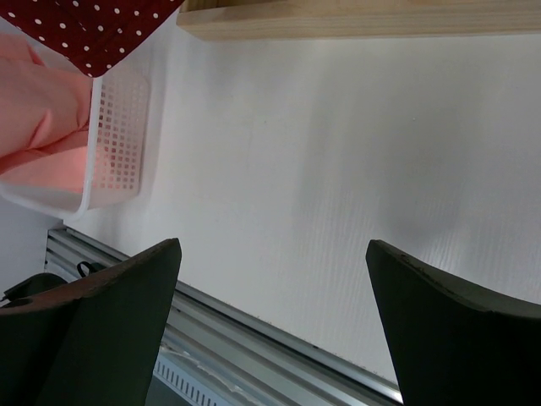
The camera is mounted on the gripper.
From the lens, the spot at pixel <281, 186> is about 35.3 centimetres away.
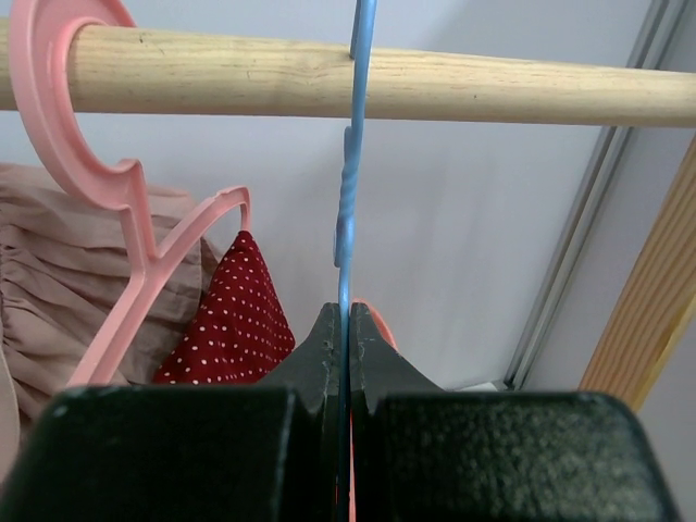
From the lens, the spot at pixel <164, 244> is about 21.8 centimetres away.
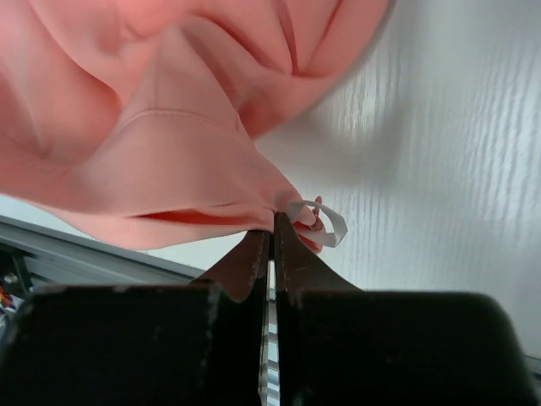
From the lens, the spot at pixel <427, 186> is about 17.9 centimetres away.
